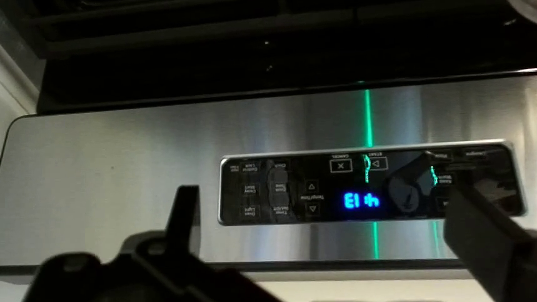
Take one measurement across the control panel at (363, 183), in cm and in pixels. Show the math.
True size ≈ 25.5 cm
Edge pixels: (219, 189), (517, 177)
Size in pixels = √((517 − 219)² + (189 − 177)²) = 298 px
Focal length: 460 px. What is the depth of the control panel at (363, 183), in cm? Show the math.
Depth = focal length × true size ÷ size in pixels = 460 × 25.5 ÷ 298 = 39.4 cm
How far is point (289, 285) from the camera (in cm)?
44.1
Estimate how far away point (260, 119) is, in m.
0.445
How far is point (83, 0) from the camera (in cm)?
48.0
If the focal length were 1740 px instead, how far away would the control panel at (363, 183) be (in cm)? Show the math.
Depth = focal length × true size ÷ size in pixels = 1740 × 25.5 ÷ 298 = 148.9 cm
